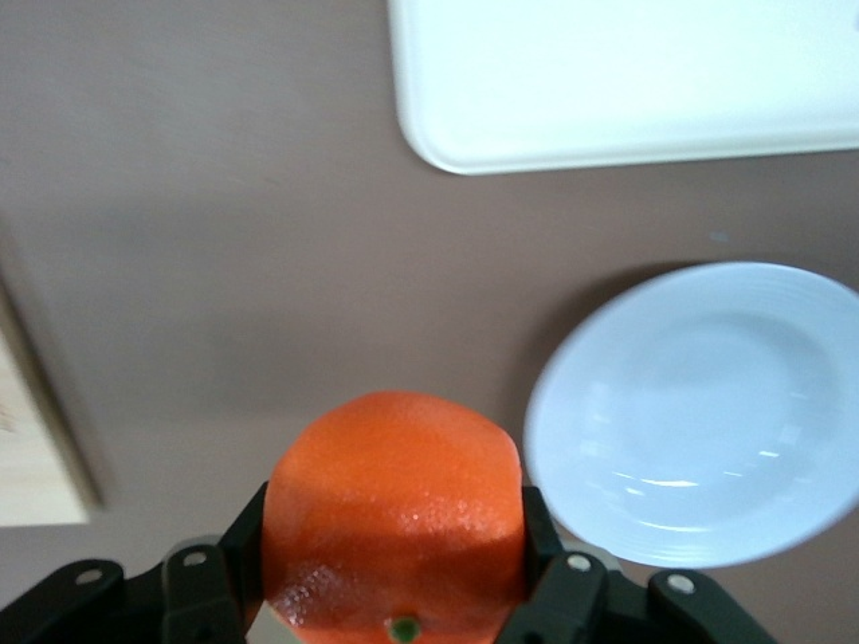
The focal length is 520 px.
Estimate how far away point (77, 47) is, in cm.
28.5
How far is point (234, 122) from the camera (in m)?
0.295
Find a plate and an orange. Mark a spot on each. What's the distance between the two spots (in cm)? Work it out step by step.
Plate: at (693, 416), depth: about 34.2 cm
Orange: at (395, 522), depth: about 11.6 cm
Offset across the image: about 18.1 cm
Depth offset = 34.2 - 11.6 = 22.6 cm
Total distance = sqrt(offset across the image^2 + depth offset^2) = sqrt(18.1^2 + 22.6^2) = 29.0 cm
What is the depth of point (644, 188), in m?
0.296
